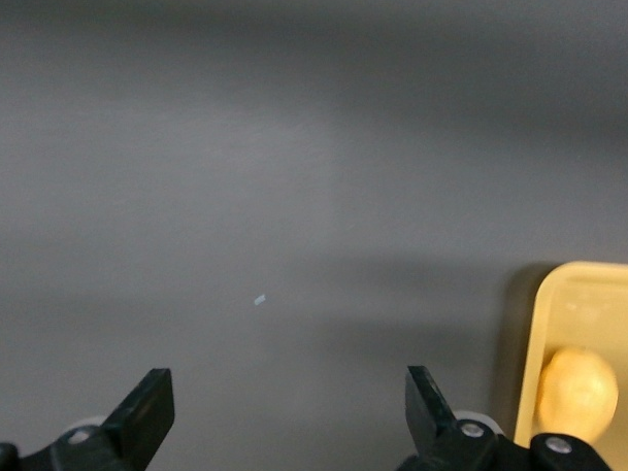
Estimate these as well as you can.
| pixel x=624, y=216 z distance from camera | 38.2 centimetres |
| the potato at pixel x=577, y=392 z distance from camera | 36.0 centimetres |
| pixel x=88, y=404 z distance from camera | 43.4 centimetres |
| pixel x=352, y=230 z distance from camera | 39.8 centimetres |
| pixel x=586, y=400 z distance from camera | 35.8 centimetres |
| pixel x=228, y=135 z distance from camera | 39.4 centimetres |
